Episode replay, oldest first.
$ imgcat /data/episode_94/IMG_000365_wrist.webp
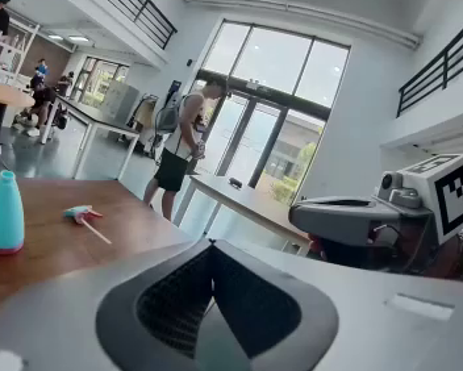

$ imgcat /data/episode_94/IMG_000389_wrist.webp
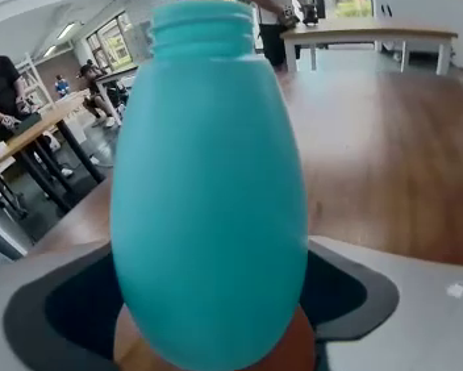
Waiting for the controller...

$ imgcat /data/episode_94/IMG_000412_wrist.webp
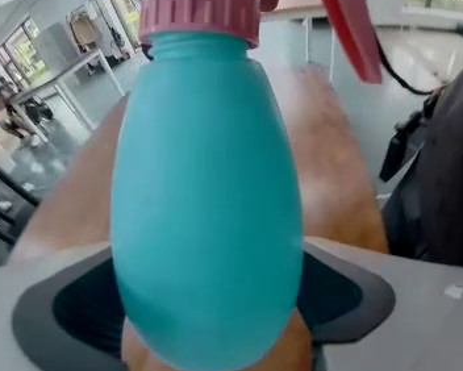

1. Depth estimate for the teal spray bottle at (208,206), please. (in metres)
Roughly 0.06 m.
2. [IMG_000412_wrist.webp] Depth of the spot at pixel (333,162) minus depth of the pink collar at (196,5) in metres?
I'd say 0.22 m.
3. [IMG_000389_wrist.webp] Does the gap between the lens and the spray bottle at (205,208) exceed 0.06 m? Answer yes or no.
No
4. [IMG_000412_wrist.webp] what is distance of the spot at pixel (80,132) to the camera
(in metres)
1.94 m, roughly.
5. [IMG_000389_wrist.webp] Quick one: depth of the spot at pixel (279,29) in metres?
Maybe 1.21 m.
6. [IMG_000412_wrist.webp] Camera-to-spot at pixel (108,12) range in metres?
Looks like 2.60 m.
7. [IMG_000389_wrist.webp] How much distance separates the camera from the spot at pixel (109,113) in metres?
Roughly 2.49 m.
